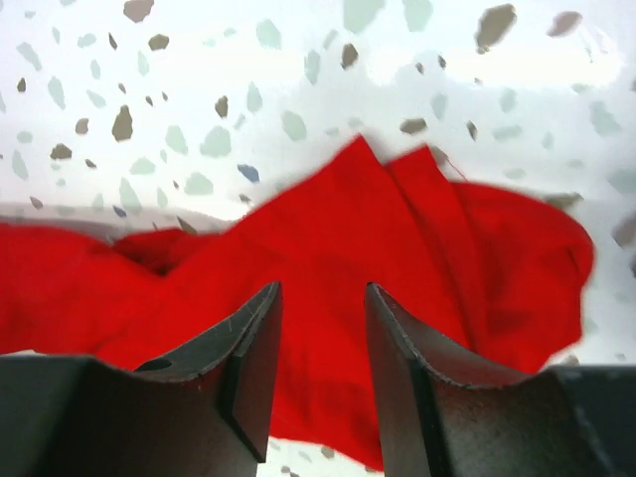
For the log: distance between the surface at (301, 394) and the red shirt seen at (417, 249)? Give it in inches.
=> 5.1 in
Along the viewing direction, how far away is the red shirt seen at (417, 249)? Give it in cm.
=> 22.3 cm
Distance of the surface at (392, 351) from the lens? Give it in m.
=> 0.087 m
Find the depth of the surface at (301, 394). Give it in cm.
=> 26.8 cm
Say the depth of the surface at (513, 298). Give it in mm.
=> 221 mm
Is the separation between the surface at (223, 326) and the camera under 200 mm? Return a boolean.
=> True
